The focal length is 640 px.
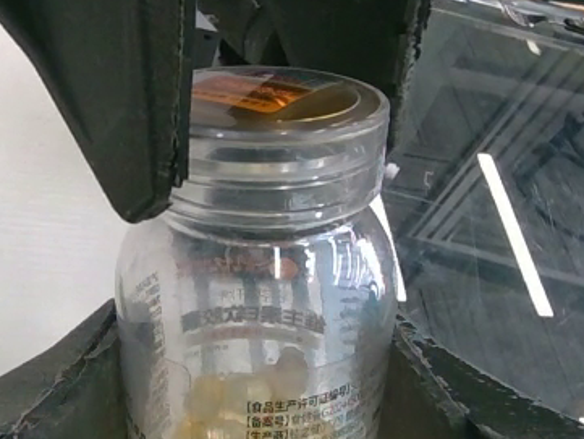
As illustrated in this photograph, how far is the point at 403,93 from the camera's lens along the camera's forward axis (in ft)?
0.378

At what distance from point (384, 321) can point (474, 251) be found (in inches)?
13.55

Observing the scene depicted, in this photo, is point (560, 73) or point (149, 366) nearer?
point (149, 366)

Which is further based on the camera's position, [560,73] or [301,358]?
[560,73]

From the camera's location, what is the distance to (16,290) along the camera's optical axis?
0.986ft

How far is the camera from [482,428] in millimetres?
76

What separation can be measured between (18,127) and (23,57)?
0.061m

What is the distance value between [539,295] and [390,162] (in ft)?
0.443

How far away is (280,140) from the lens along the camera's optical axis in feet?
0.271

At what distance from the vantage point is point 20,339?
0.287 metres

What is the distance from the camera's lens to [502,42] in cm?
62.9

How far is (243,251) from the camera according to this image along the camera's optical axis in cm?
9.1

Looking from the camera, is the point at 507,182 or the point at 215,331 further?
the point at 507,182

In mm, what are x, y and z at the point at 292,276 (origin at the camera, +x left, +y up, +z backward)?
(0, -8, -93)

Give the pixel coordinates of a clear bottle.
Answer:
[256, 378]

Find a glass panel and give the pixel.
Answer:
(563, 248)

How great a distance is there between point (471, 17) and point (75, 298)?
49.8cm

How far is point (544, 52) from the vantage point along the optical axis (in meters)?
0.646

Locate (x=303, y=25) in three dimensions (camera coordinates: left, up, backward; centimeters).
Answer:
(-0.2, 3.7, -12.4)
